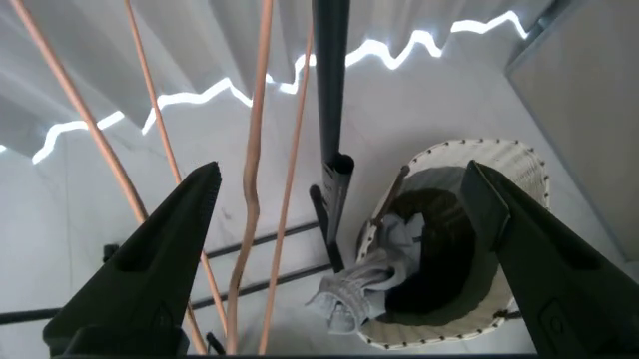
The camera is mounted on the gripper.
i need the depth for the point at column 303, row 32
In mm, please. It's roughly 1061 mm from the lens.
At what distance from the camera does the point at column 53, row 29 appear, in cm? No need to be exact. The depth is 80 cm.
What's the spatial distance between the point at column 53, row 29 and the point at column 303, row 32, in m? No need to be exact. Estimated: 0.68 m.
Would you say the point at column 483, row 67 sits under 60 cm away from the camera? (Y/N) N.
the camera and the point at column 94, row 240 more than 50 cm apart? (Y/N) Y.
